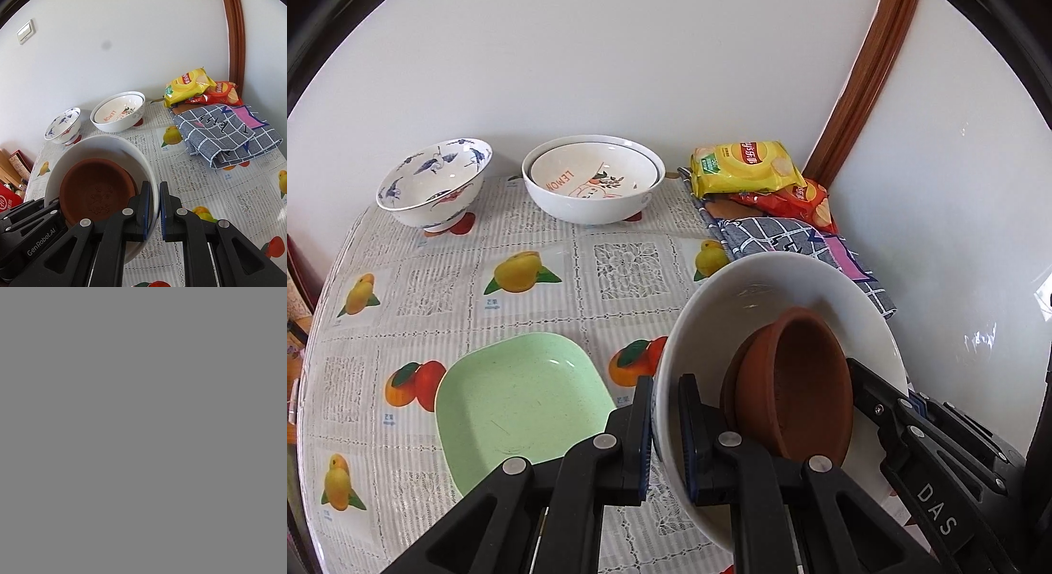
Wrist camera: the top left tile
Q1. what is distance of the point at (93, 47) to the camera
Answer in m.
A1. 0.382 metres

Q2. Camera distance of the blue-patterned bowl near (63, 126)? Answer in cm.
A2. 52.4 centimetres

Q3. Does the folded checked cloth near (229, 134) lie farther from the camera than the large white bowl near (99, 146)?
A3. yes

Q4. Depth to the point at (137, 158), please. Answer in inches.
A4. 4.7 inches

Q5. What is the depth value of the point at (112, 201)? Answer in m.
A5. 0.117 metres

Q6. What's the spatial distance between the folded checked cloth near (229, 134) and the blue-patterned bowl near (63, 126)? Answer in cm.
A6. 61.6 centimetres

